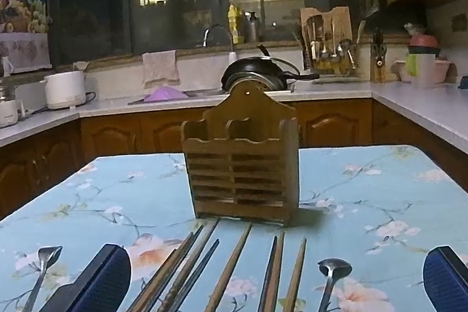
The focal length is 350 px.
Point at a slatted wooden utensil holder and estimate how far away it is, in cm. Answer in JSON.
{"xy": [241, 157], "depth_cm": 44.5}
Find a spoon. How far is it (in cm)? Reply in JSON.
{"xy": [336, 270], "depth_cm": 34.2}
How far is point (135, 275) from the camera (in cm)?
34.4
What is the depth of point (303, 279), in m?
0.331
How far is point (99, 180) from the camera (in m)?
0.665
